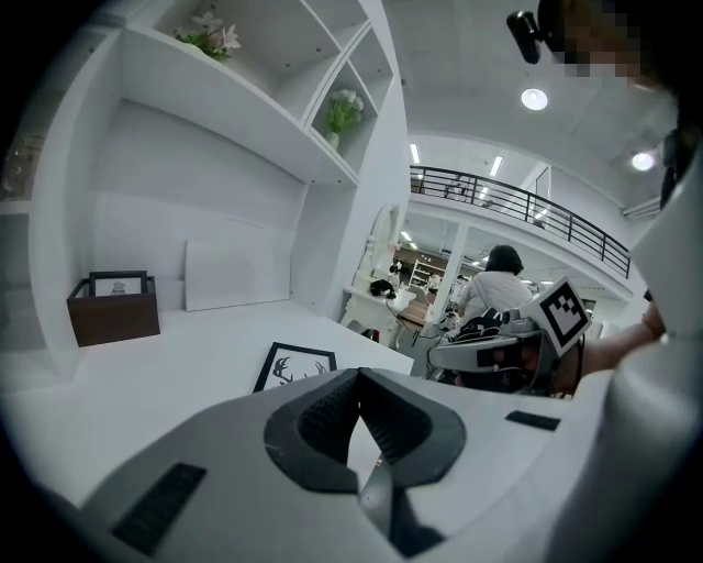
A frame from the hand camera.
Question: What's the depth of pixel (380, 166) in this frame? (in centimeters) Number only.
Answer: 108

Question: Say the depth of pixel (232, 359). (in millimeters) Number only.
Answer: 278

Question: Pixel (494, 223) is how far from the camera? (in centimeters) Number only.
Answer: 284

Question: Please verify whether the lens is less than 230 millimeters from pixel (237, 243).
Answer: no

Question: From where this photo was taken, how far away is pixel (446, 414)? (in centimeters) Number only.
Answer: 5

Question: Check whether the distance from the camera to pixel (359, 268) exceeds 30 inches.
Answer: yes

